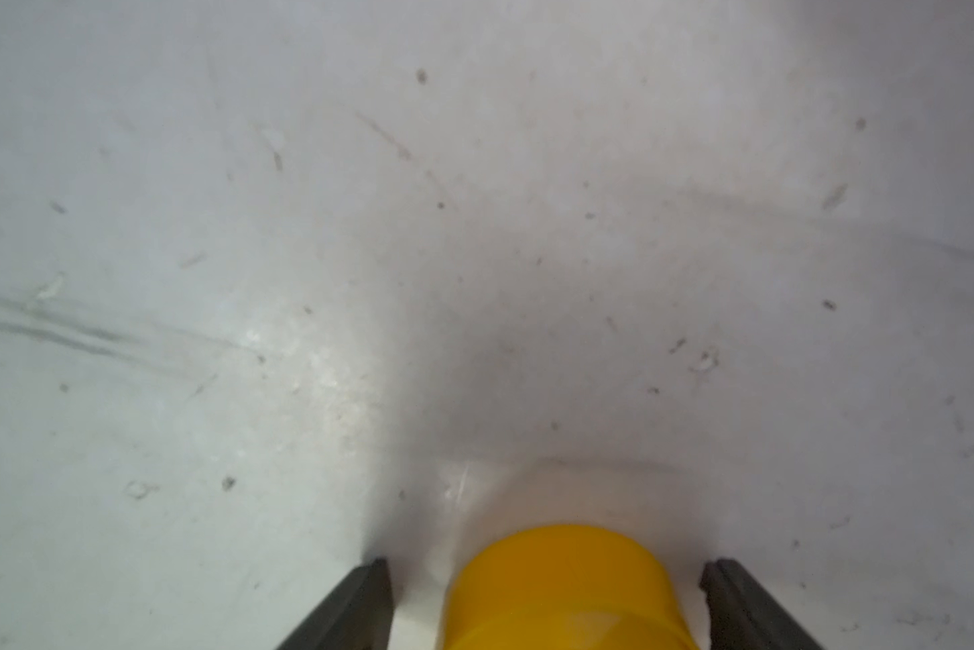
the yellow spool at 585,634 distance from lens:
8 centimeters.
